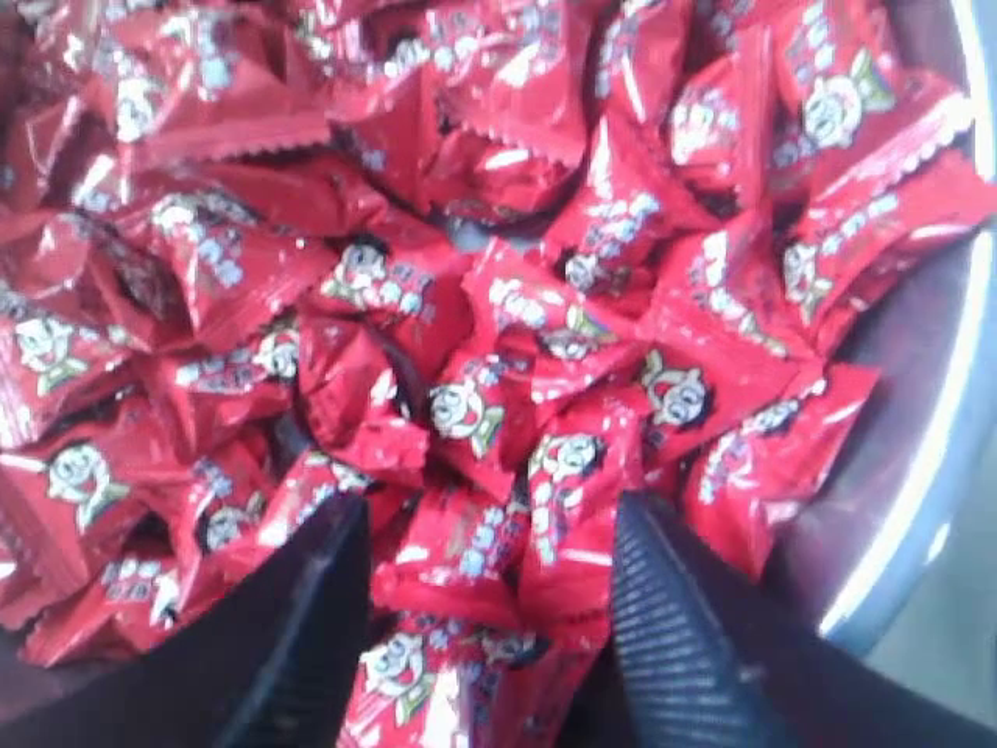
Tell me the sideways distance I'd have to cover to line up with the bowl at x=933, y=468.
Answer: 6.9 cm to the right
What's the image-vertical offset of the bowl at x=933, y=468 from the gripper's line in the wrist camera?
Answer: 1.0 cm up
